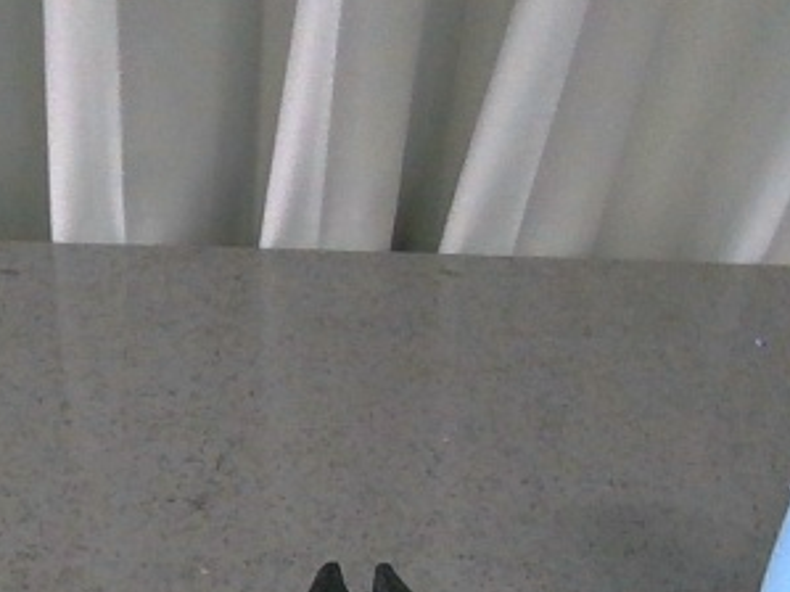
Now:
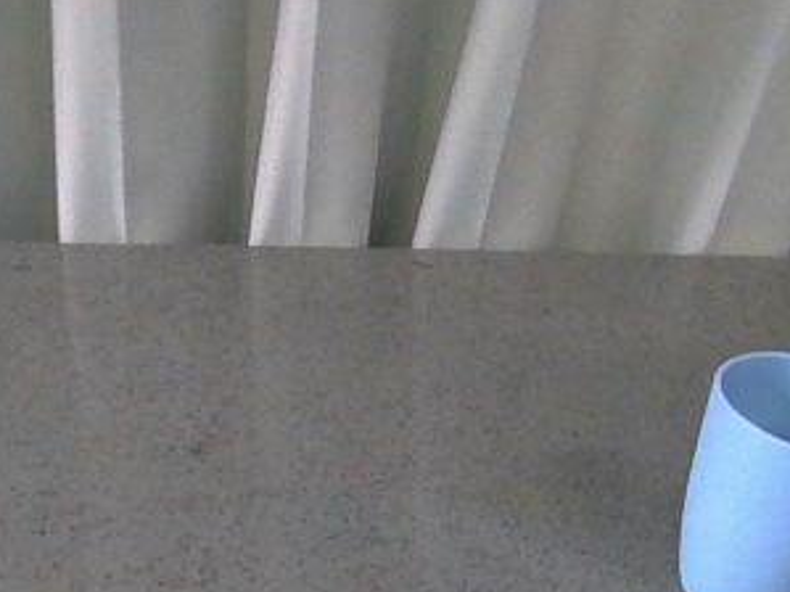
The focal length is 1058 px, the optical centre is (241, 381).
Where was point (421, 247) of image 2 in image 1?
[449, 252]
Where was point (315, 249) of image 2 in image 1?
[333, 254]
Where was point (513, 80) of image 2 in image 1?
[559, 74]
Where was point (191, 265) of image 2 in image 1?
[196, 271]
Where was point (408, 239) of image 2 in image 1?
[435, 242]
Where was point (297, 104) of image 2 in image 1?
[316, 96]
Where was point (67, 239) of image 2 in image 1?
[60, 237]
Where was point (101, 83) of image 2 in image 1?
[97, 70]
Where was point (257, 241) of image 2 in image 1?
[269, 243]
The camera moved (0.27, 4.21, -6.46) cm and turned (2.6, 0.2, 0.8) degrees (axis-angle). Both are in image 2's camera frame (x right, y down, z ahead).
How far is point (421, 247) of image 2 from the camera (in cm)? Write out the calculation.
Match in image 1: (449, 252)
Lens distortion: small
Corrected for the turn = (449, 252) rotated by (-2.6, -0.2, -0.8) degrees = (443, 298)
Parallax in y = 298 - 247 = 51 px
Pixels from centre = 298 - 381 = -83 px
Depth = (focal length * move down - pixels from centre * move ahead) / parallax = (1058 * 4.21 - (-83) * (-6.46)) / 51 = (4454.18 - 536.18) / 51 = 3918 / 51 = 76.8 cm
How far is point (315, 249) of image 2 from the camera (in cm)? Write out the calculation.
Match in image 1: (333, 254)
Lens distortion: small
Corrected for the turn = (333, 254) rotated by (-2.6, -0.2, -0.8) degrees = (327, 301)
Parallax in y = 301 - 249 = 52 px
Pixels from centre = 301 - 381 = -80 px
Depth = (focal length * move down - pixels from centre * move ahead) / parallax = (1058 * 4.21 - (-80) * (-6.46)) / 52 = (4454.18 - 516.8) / 52 = 3937.38 / 52 = 75.7 cm
